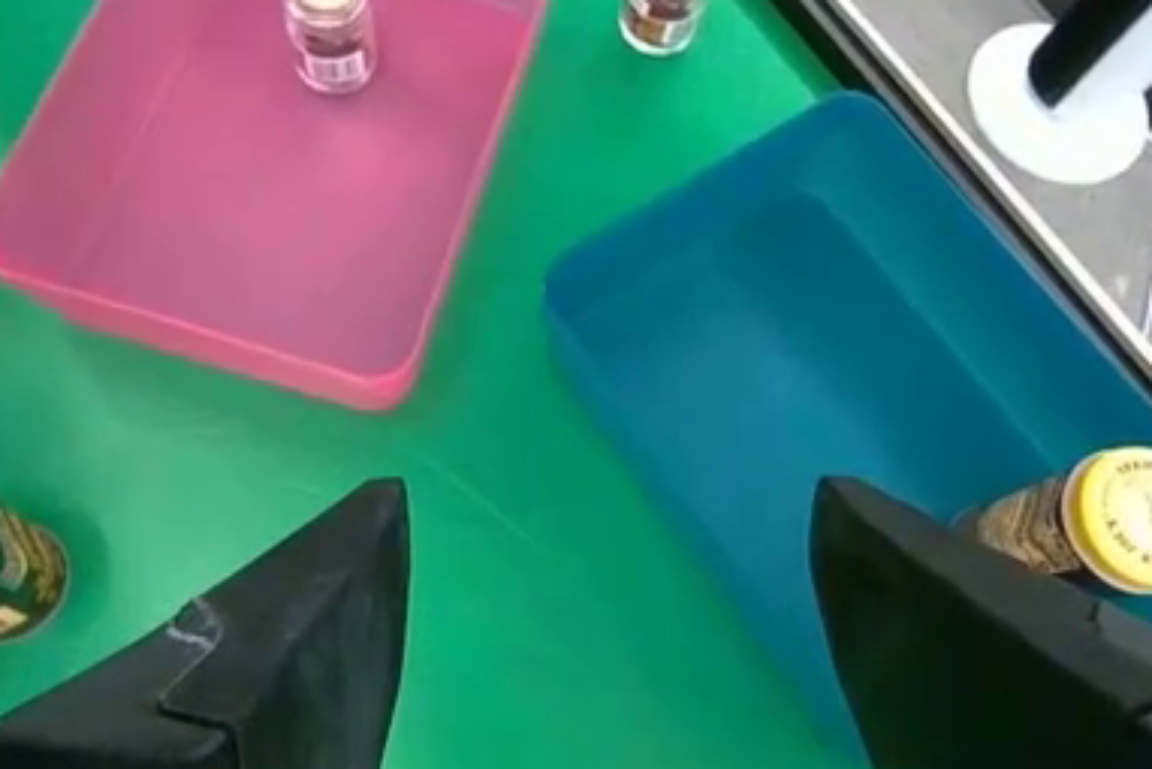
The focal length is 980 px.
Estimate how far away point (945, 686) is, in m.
0.08
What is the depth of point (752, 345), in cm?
46.9
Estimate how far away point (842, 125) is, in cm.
45.8
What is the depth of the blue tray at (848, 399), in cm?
42.6
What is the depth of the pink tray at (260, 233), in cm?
43.7
